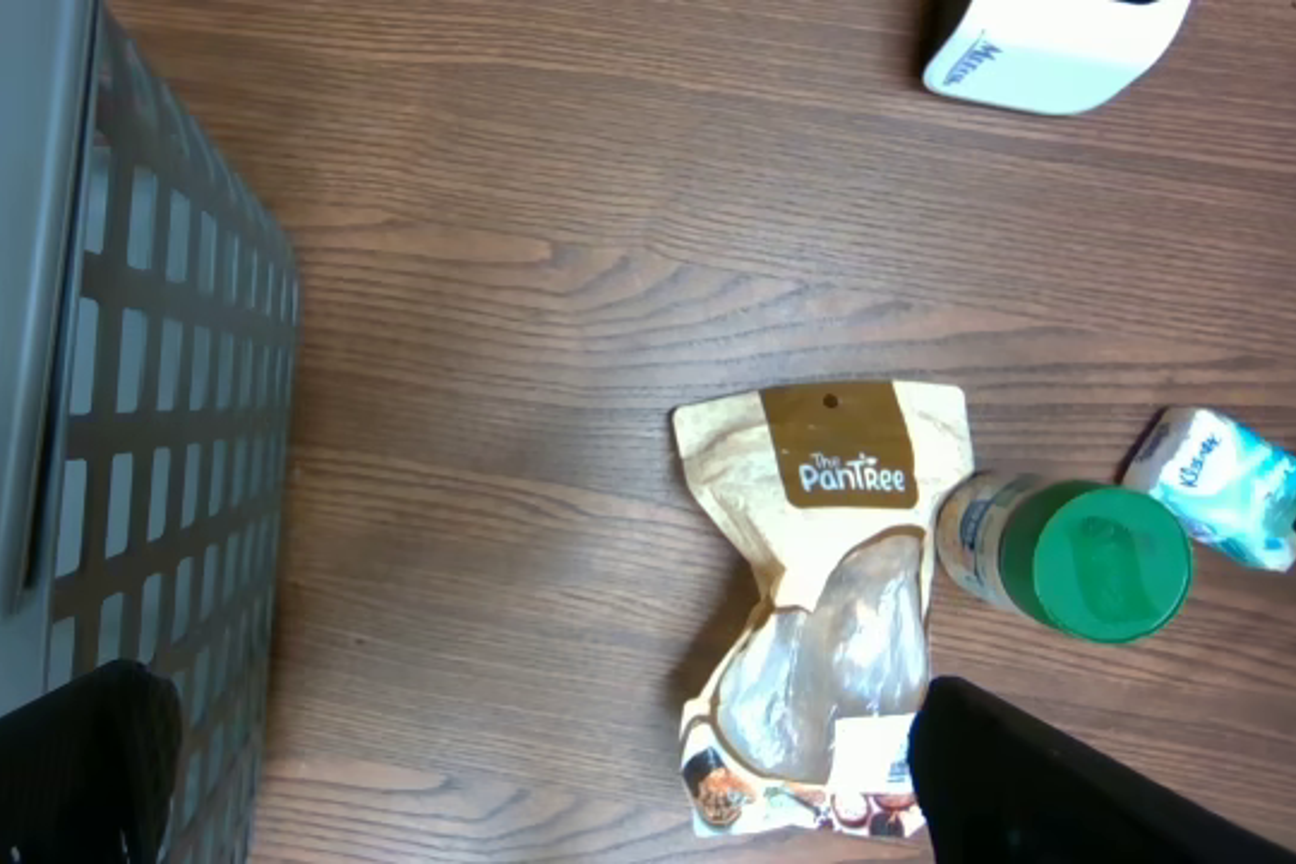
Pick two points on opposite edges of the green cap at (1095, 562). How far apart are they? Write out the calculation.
Real size ≈ 6.3 cm
Edges: (1072, 631), (1120, 488)
Apparent size = sqrt((1120 - 1072)^2 + (631 - 488)^2) = 151 px
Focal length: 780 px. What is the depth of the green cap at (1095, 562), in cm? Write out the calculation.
Depth = focal length * real size / apparent size = 780 * 6.3 / 151 = 32.5 cm
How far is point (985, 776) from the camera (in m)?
0.081
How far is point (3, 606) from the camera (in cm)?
12.8
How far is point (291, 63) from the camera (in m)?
0.403
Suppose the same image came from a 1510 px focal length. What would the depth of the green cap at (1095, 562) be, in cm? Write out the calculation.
Depth = focal length * real size / apparent size = 1510 * 6.3 / 151 = 63.0 cm
